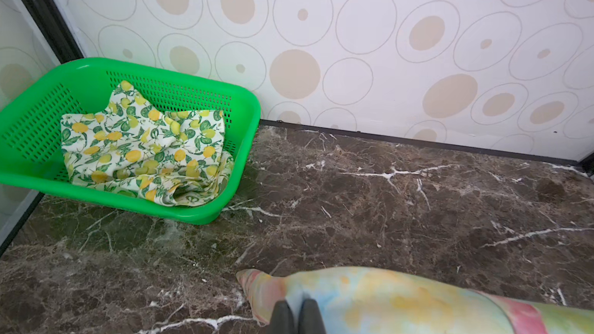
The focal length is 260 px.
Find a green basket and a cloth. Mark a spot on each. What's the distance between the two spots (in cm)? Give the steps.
Green basket: at (14, 149), depth: about 39.2 cm
Cloth: at (141, 152), depth: about 44.3 cm
Gap in the image plane: about 16.6 cm
Depth gap = 44.3 - 39.2 = 5.1 cm
Straight-line distance = sqrt(gap in the image plane^2 + depth gap^2) = sqrt(16.6^2 + 5.1^2) = 17.4 cm
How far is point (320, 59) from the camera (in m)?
0.503
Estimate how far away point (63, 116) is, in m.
0.454
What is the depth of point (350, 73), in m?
0.523
